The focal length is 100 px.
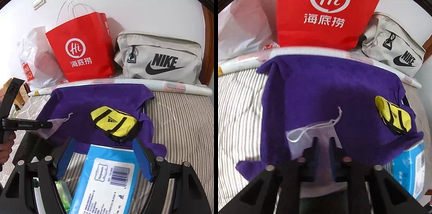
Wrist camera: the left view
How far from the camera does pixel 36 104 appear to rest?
1.350ft

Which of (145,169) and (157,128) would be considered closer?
(145,169)

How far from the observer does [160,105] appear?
27.3 centimetres

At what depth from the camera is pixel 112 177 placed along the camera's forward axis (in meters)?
0.123

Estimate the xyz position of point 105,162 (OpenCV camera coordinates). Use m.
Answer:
(-0.002, 0.086, 0.142)

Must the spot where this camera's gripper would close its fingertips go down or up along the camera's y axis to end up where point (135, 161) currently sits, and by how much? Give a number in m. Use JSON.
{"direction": "down", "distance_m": 0.039}

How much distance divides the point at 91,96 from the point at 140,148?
27.7 centimetres

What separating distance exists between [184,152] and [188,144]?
0.026m

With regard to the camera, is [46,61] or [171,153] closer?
[171,153]

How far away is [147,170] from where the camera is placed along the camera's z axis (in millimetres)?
64

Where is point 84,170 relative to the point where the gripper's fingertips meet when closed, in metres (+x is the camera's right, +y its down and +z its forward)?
(-0.034, 0.060, 0.011)

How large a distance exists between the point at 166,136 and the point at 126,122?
0.109 m

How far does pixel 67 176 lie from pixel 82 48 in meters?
0.405

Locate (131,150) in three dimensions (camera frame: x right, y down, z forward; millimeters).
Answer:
(40, 70, 149)

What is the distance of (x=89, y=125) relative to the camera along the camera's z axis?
0.266 m

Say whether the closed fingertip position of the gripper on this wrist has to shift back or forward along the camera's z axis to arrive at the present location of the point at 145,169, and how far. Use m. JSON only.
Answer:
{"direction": "back", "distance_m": 0.060}

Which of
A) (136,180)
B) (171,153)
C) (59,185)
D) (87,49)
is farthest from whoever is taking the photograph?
(87,49)

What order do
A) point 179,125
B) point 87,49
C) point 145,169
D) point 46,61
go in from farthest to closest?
point 46,61, point 87,49, point 179,125, point 145,169

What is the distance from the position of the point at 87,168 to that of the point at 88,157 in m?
0.021

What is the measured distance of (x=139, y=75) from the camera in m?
0.322

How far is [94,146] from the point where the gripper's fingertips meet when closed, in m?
0.050

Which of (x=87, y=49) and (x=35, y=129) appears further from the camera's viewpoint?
(x=87, y=49)

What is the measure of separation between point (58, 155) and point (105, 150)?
100 millimetres

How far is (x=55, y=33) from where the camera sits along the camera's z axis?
10.94 inches

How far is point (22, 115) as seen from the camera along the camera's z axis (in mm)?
389

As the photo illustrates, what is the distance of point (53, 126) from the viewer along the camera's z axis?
0.838 feet

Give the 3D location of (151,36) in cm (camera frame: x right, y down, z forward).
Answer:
(15.0, -23.4, 25.2)
